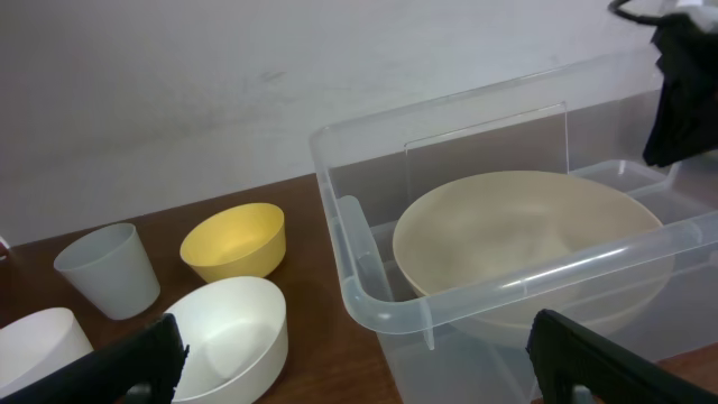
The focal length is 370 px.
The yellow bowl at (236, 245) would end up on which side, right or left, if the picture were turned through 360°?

left

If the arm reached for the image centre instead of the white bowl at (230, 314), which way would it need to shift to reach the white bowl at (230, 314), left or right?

left

